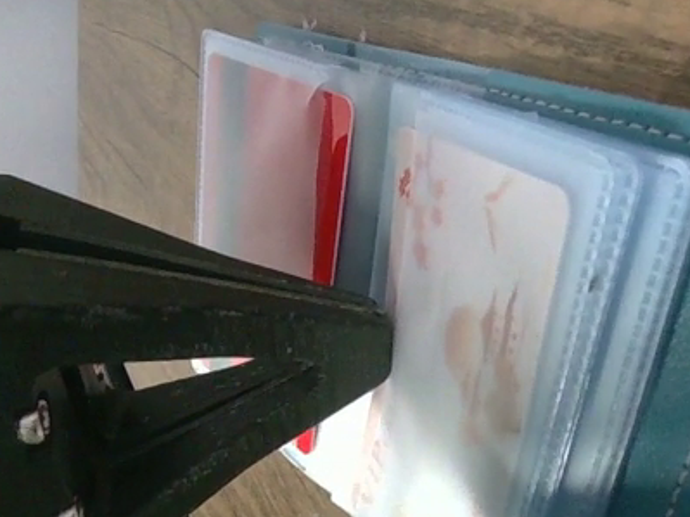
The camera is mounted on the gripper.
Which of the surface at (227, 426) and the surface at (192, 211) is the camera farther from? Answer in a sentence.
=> The surface at (192, 211) is further.
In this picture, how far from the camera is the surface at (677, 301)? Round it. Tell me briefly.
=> Depth: 7 cm.
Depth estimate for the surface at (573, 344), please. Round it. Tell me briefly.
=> Roughly 8 cm from the viewpoint.
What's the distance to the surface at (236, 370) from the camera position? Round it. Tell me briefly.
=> Somewhere near 14 cm.
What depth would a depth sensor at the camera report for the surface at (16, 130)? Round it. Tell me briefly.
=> Close to 55 cm.
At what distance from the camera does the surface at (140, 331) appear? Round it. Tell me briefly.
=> Estimated at 11 cm.
